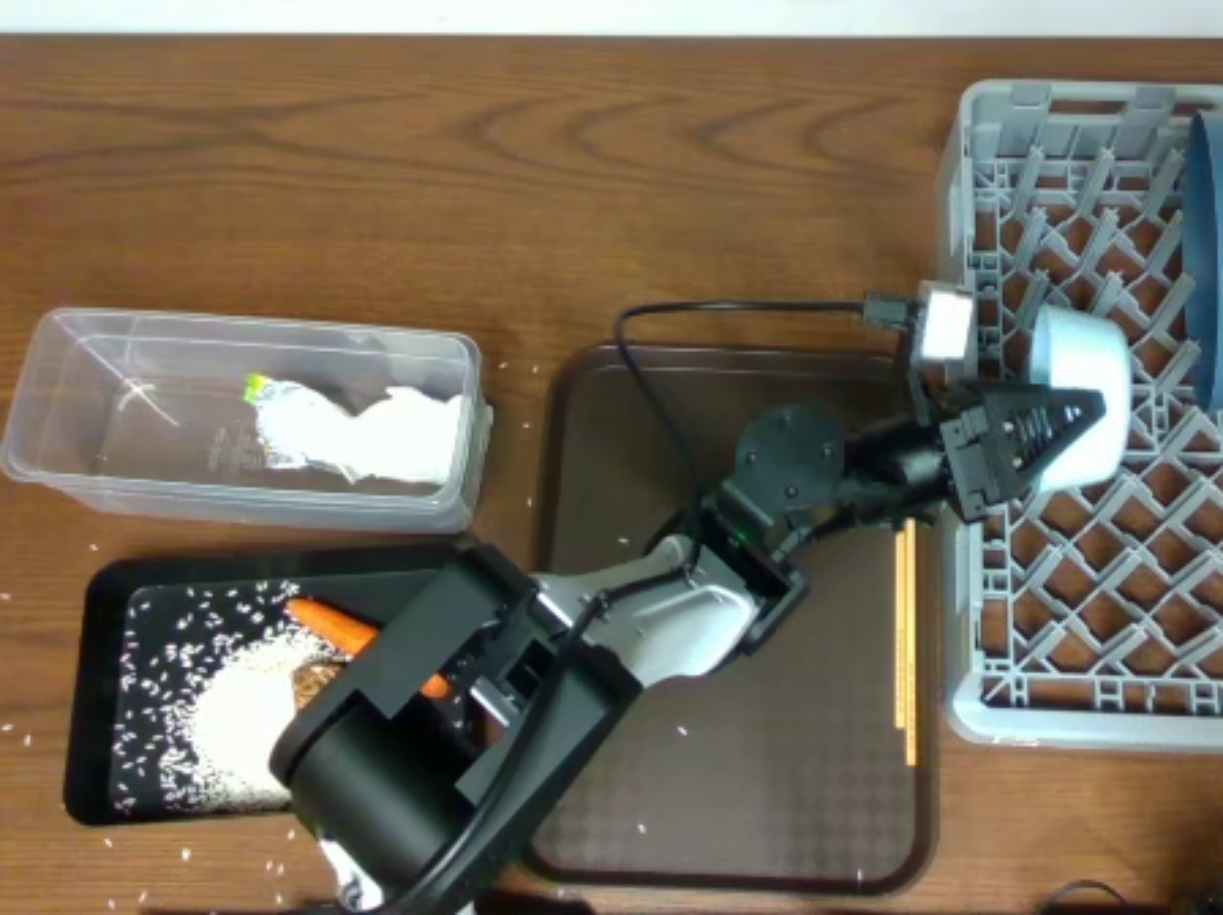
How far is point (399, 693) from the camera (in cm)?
48.0
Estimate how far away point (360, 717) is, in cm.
48.2
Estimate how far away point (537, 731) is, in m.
0.472
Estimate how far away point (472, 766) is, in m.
0.470
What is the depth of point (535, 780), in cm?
46.7
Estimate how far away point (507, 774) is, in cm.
46.8
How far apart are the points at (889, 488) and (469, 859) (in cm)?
32.1
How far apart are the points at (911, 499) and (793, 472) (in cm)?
10.2
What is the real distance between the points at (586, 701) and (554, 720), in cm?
1.4
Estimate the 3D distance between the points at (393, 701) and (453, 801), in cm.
4.5
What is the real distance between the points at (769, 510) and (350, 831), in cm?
24.7
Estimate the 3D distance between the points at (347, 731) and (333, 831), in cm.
3.9
